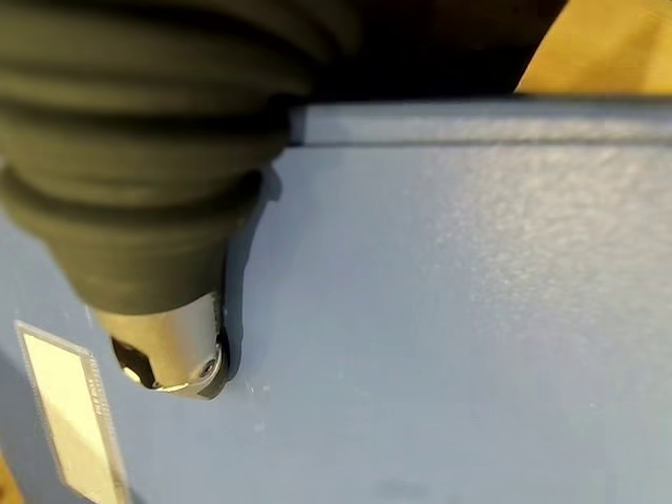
Input: Estimate depth: the point at <489, 470>. (Unit: mm) Reply in plain English.
Output: Close to 107 millimetres.
Input: Between the point at <522, 228> and the point at <389, 231>, what's the distance? (Unit: mm) Reply in plain English.
Output: 34 millimetres
Input: Need depth of the point at <389, 231> from the camera. (Unit: mm) Reply in plain English.
Output: I'd estimate 98 millimetres.
Input: How far away from the viewer does the point at <297, 38> sit? (Unit: mm) Reply in plain English.
Output: Roughly 80 millimetres.
